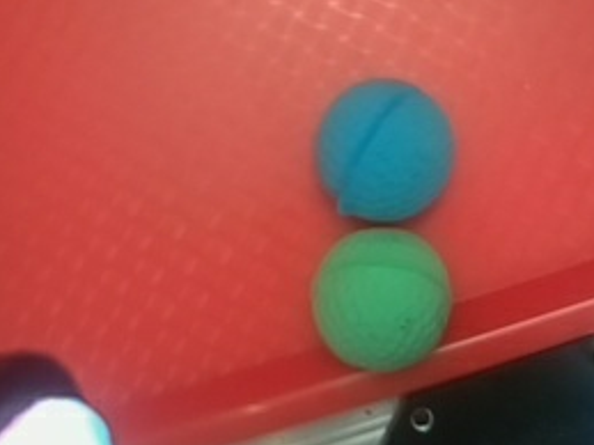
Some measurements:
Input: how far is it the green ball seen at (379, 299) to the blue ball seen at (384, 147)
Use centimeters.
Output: 4.1 cm
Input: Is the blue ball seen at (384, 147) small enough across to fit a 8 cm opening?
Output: Yes
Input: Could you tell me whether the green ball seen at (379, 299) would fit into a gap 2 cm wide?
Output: No
